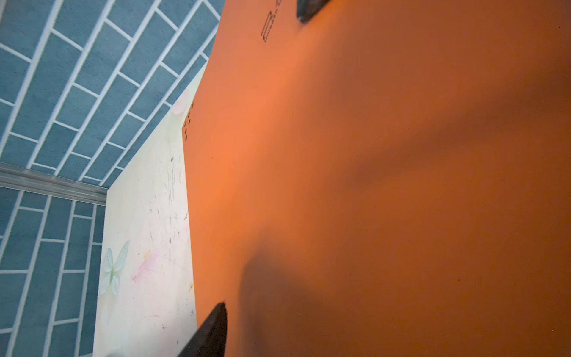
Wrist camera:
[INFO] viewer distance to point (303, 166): 3.6 inches
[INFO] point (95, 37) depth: 12.2 inches
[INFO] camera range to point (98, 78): 13.8 inches
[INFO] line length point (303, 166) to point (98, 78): 17.9 inches
